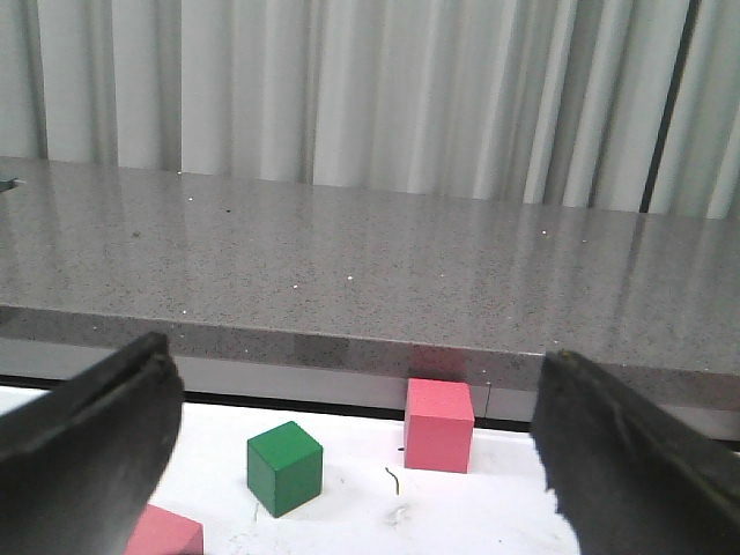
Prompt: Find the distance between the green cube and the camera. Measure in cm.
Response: About 46.3 cm from the camera.

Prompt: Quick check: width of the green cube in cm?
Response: 7.7 cm wide.

